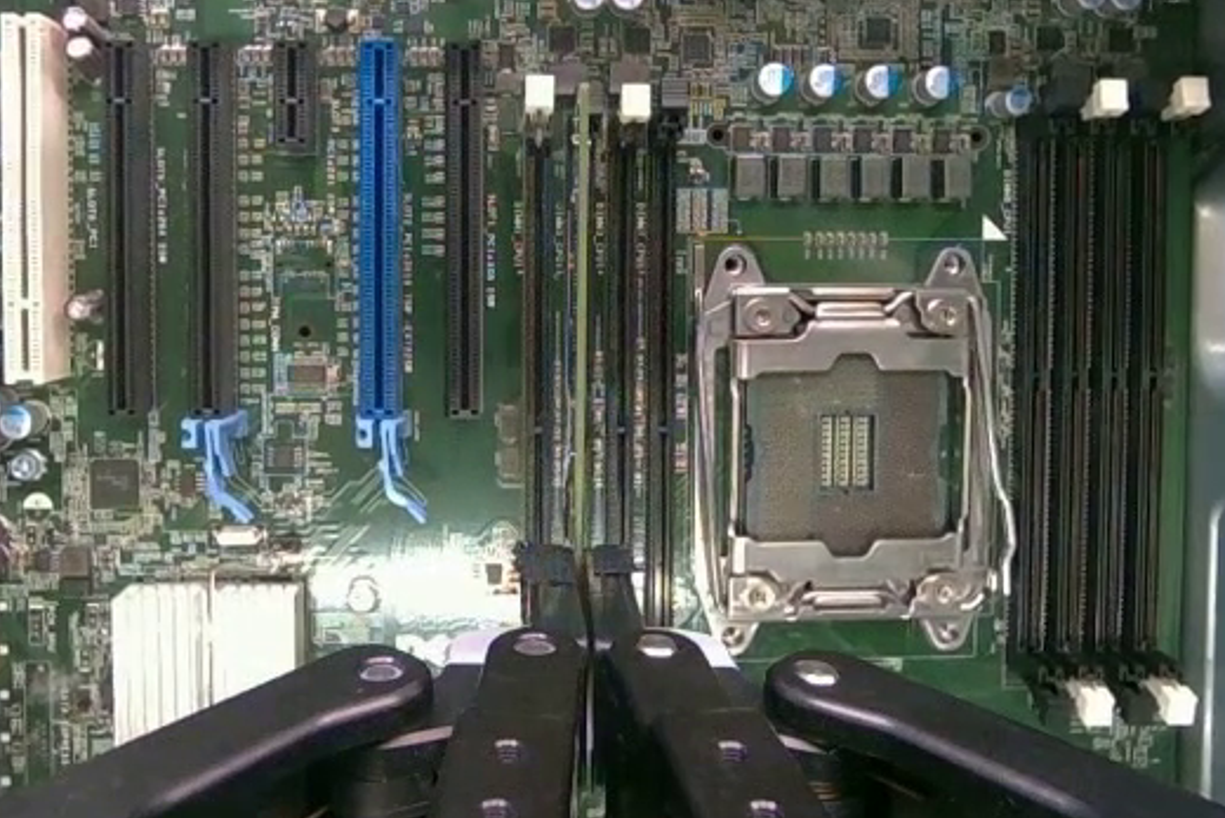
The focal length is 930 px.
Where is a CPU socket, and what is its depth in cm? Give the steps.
Location: (846, 456)
Edge pixels: (853, 286), (853, 616)
Size in pixels = 616 − 286 = 330 px
Actual size ≈ 8.3 cm
Depth = focal length × actual size ÷ size in pixels = 930 × 8.3 ÷ 330 = 23.4 cm
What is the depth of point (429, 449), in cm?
23.3
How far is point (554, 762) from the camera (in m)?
0.082
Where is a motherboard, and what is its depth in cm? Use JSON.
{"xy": [705, 227], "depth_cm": 23.4}
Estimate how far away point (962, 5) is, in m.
0.235
